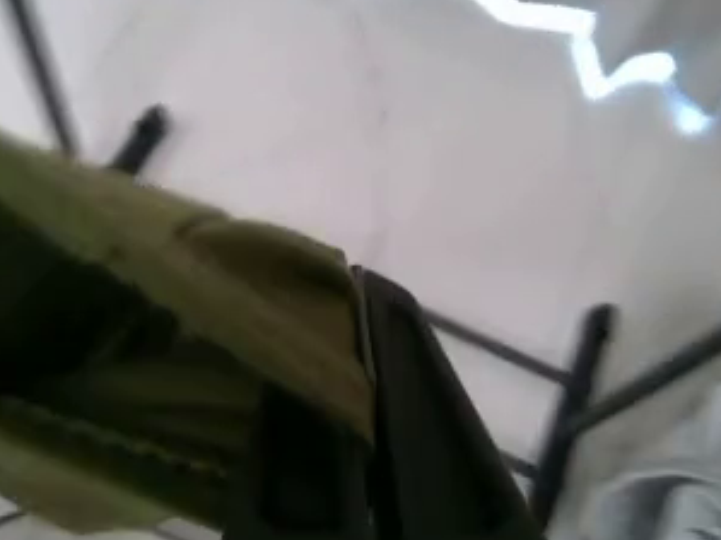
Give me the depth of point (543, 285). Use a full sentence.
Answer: Point (543, 285) appears at a camera distance of 116.3cm.
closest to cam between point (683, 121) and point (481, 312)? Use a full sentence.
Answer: Between point (481, 312) and point (683, 121), the nearer to the camera turns out to be point (481, 312).
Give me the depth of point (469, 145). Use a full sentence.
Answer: By my estimate, point (469, 145) is 124.5cm from the camera.
